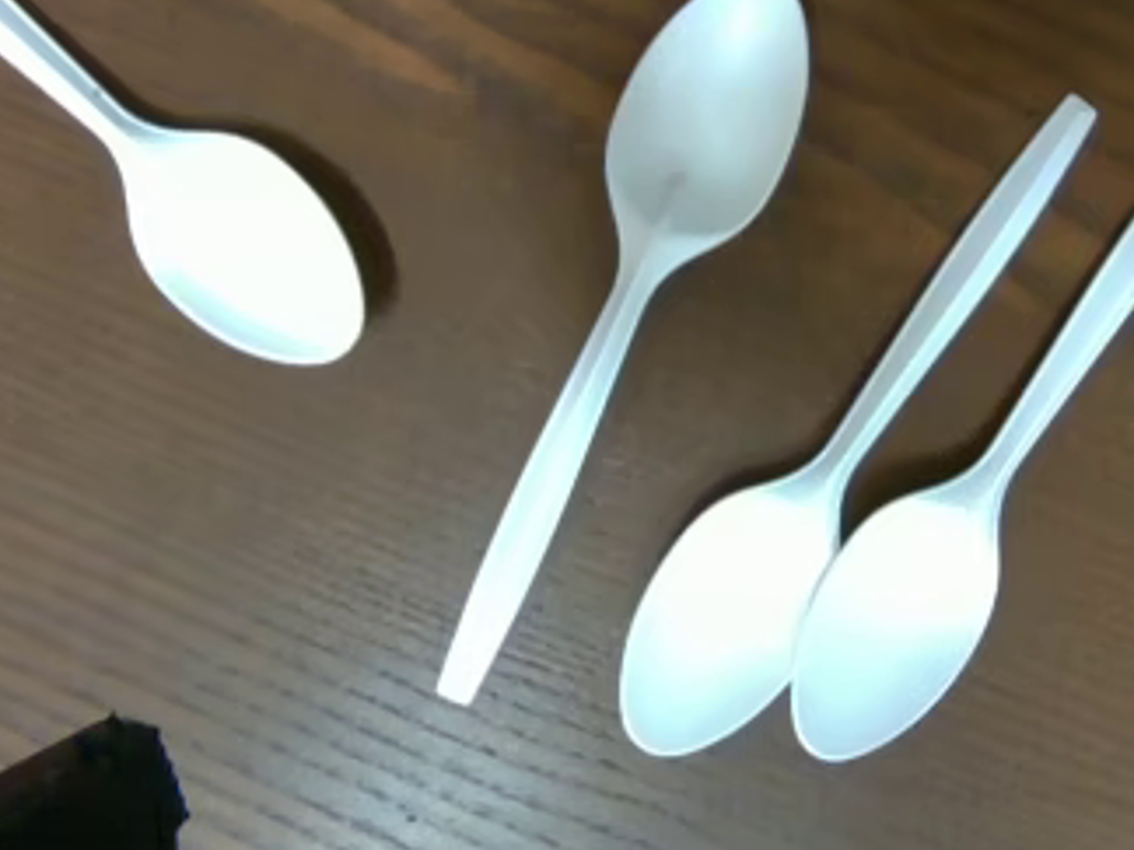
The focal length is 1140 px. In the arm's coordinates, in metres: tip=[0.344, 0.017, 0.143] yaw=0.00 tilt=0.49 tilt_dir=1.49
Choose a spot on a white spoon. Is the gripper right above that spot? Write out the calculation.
White spoon: at (908, 589)
Where the gripper would land: (659, 568)
Error right in the picture ≈ 0.052 m
Error up in the picture ≈ -0.005 m
Picture right, in the arm's axes = (cos(yaw), sin(yaw)) = (cos(0.00), sin(0.00)) = (1.000, 0.000)
Picture up, in the arm's axes = (-sin(yaw), cos(yaw)) = (0.000, 1.000)
Move = error right × picture right + error up × picture up = 0.052 × (1.000, 0.000) + (-0.005) × (0.000, 1.000) = (0.052, -0.005) m
New position = tip + move = (0.344, 0.017) + (0.052, -0.005) = (0.396, 0.012) m
Length of the move = √(0.052² + (-0.005)²) = 0.052 m
Lined up (within 0.02 m)? 0.052 ≥ 0.02, so no
